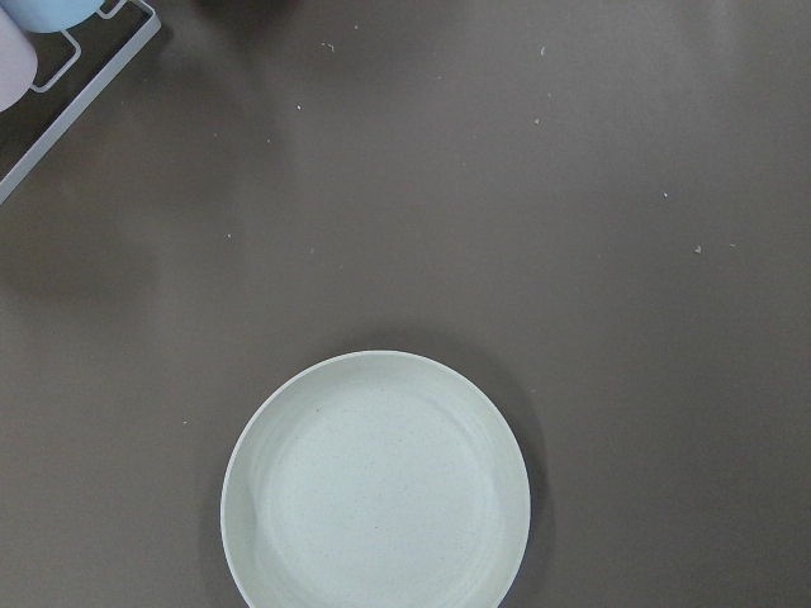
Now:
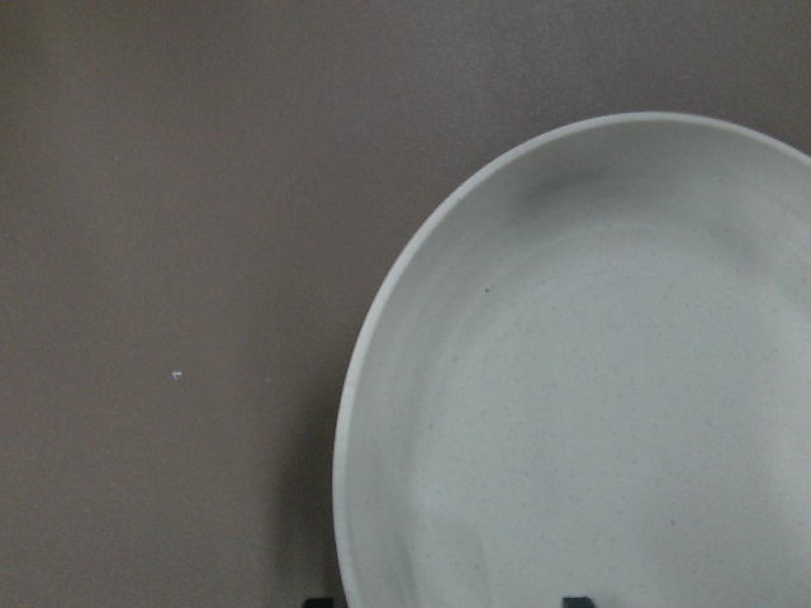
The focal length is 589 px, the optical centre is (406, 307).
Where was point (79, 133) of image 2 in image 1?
[168, 315]
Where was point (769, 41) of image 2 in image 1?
[505, 306]
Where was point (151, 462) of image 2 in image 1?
[170, 453]
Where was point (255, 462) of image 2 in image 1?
[208, 461]
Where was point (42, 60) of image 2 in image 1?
[159, 281]
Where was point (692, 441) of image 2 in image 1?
[398, 494]
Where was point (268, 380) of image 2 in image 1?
[220, 430]
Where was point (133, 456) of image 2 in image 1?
[164, 449]
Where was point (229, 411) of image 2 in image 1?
[203, 439]
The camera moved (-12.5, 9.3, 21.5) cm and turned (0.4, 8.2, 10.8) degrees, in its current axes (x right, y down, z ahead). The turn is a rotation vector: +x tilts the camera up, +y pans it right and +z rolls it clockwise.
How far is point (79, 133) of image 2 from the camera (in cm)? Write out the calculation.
In image 1: (168, 315)
Lens distortion: small
With the camera's turn undone = (168, 315) rotated by (-0.4, -8.2, -10.8) degrees = (70, 376)
Disparity in y = 376 - 133 = 243 px
Pixels from centre = 376 - 307 = 69 px
Depth = (focal length × move down - pixels from centre × move ahead) / disparity = (589 × 9.3 - 69 × 21.5) / 243 = (5477.7 - 1483.5) / 243 = 3994.2 / 243 = 16.4 cm
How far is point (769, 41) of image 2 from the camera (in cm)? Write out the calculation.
In image 1: (505, 306)
Lens distortion: small
With the camera's turn undone = (505, 306) rotated by (-0.4, -8.2, -10.8) degrees = (419, 300)
Disparity in x = 419 - 769 = -350 px
Pixels from centre = 419 - 406 = 13 px
Depth = (focal length × move right - pixels from centre × move ahead) / disparity = (589 × (-12.5) - 13 × 21.5) / (-350) = (-7362.5 - 279.5) / (-350) = -7642 / (-350) = 21.8 cm
